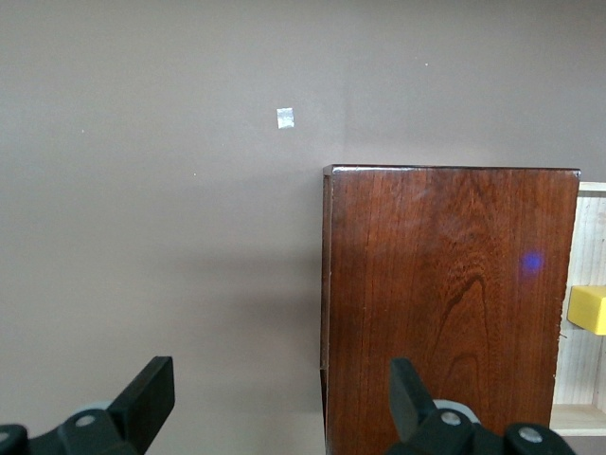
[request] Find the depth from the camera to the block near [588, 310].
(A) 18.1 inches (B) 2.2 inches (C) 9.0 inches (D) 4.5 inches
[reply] (A) 18.1 inches
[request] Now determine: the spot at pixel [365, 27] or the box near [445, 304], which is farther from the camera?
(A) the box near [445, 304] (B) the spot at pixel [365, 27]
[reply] (B) the spot at pixel [365, 27]
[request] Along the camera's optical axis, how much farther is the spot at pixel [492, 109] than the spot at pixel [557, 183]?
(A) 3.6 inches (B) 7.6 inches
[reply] (B) 7.6 inches
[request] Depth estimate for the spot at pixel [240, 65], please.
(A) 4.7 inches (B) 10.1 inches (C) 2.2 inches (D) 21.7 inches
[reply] (D) 21.7 inches
